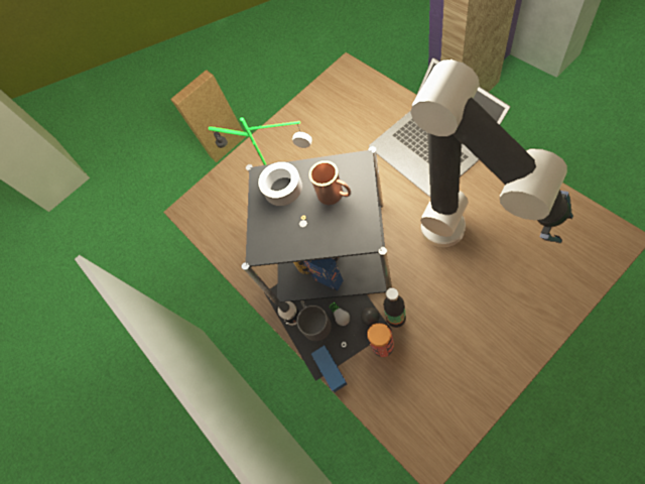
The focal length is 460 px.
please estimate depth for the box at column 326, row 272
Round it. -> It's about 1.4 meters away.
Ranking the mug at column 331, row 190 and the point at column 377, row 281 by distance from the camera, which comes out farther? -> It would be the point at column 377, row 281.
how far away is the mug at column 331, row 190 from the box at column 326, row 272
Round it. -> That's roughly 0.3 meters.
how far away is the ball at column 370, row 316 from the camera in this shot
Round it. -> About 1.4 meters from the camera.
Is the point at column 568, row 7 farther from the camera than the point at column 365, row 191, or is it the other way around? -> The point at column 568, row 7 sits farther back.
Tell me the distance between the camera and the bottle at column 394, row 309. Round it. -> 1.3 meters, roughly.
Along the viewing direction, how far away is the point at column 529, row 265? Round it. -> It's roughly 1.4 meters from the lens.
